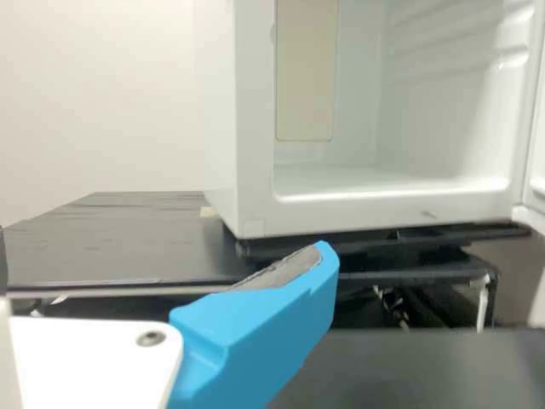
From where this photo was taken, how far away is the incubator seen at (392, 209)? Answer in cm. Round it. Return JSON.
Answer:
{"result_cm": 39}
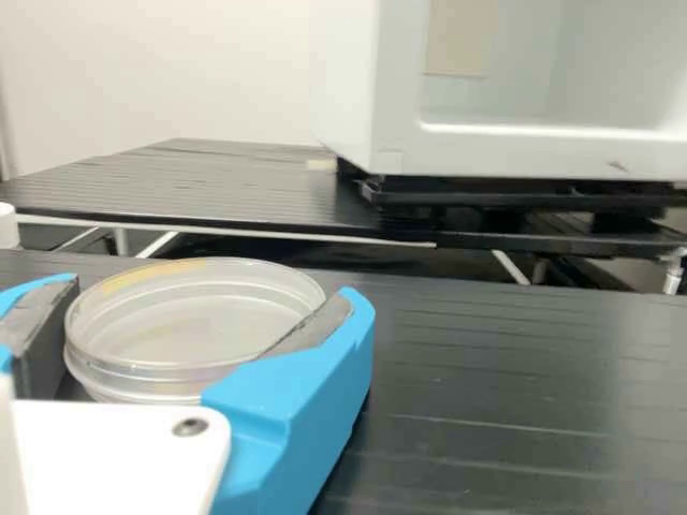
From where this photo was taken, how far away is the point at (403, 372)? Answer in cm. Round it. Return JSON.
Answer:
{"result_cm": 19}
